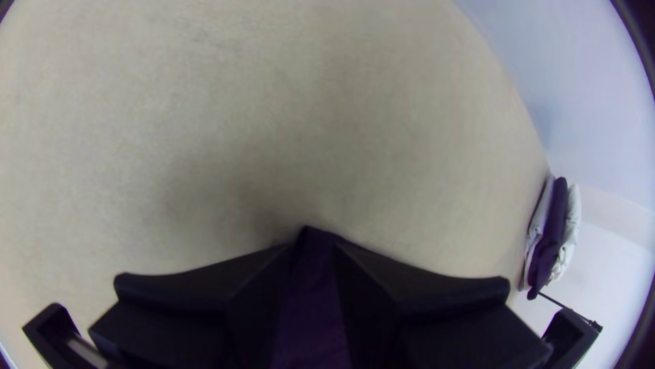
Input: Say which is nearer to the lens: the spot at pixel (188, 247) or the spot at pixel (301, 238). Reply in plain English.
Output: Should be the spot at pixel (188, 247).
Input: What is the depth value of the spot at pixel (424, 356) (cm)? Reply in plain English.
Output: It's 3 cm away.
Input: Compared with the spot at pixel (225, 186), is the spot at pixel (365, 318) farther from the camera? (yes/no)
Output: no
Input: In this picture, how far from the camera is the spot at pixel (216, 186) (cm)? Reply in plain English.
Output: Close to 11 cm.
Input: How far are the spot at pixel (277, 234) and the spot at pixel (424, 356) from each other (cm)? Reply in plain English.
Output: Close to 10 cm.
